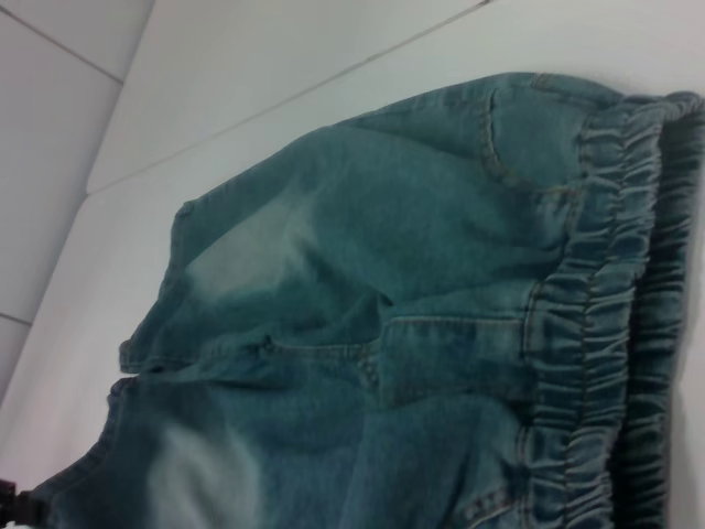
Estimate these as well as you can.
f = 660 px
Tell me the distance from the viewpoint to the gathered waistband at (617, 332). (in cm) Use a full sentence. The distance from the camera to the gathered waistband at (617, 332) is 28.2 centimetres.
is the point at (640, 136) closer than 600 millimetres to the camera Yes.
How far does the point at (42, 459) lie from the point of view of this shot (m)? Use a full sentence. Along the camera's viewing axis, the point at (42, 459) is 0.713 metres out.
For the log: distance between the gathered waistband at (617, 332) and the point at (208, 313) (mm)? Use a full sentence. As the crow flies, the gathered waistband at (617, 332) to the point at (208, 313) is 346 millimetres.
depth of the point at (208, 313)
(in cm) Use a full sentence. Along the camera's viewing axis, the point at (208, 313) is 54.0 centimetres out.
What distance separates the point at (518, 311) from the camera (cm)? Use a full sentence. From where the picture was taken, the point at (518, 311) is about 30.8 centimetres away.
